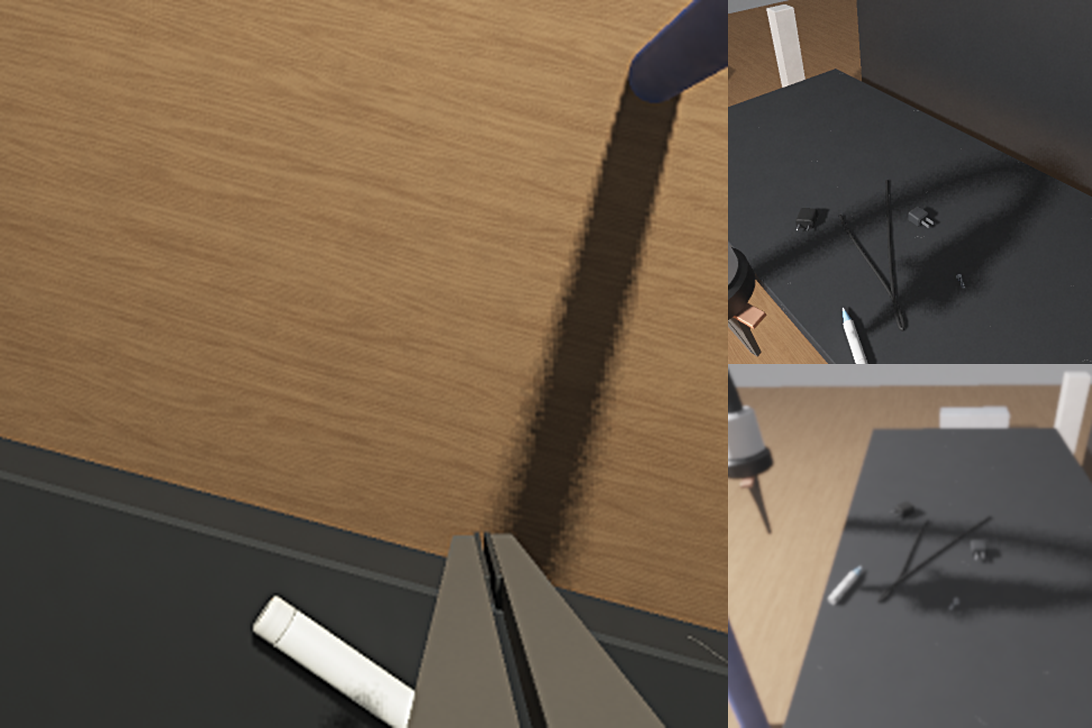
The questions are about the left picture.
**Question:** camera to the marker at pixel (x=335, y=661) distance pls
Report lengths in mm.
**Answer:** 257 mm

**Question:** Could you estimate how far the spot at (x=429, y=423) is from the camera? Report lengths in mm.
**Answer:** 1216 mm

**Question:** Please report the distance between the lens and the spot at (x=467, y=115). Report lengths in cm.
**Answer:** 108.3 cm

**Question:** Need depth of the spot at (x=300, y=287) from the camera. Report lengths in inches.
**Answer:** 47.1 in

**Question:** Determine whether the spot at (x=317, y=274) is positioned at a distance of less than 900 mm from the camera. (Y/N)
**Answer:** N

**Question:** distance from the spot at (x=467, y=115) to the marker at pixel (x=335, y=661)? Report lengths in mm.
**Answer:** 996 mm

